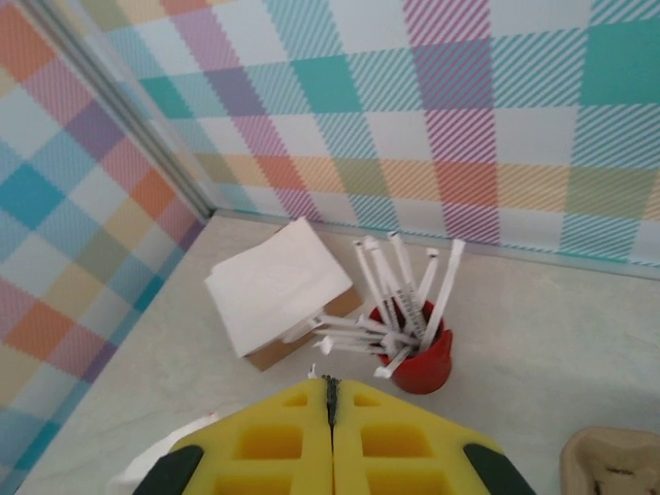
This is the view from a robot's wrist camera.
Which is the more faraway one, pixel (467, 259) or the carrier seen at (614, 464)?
pixel (467, 259)
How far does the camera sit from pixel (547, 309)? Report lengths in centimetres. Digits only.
57.1
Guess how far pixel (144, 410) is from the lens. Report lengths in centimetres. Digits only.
70.1
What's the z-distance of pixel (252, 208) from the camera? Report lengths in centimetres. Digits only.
94.4
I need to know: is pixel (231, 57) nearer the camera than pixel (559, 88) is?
nope
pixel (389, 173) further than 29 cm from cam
yep
